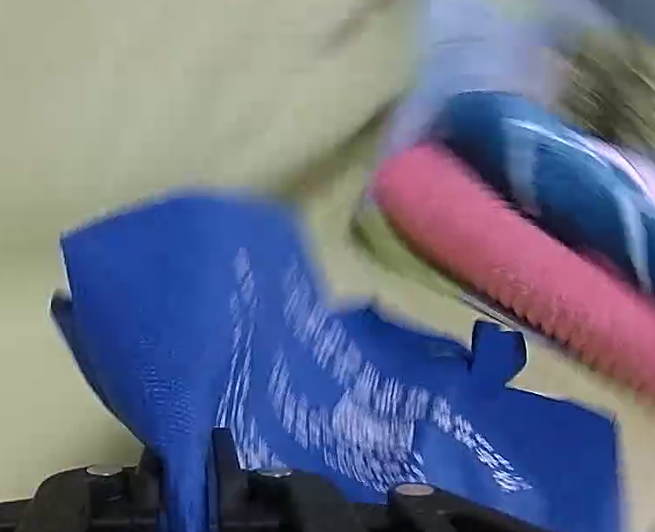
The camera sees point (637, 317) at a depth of 58.1 centimeters.
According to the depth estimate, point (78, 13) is 51.5 centimeters from the camera.
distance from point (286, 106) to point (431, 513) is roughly 64.9 centimeters
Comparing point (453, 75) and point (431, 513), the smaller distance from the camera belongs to point (431, 513).
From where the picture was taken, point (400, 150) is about 75.0 centimeters away.
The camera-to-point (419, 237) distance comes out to 71.6 centimeters.
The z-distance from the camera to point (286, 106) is 70.0 centimeters.
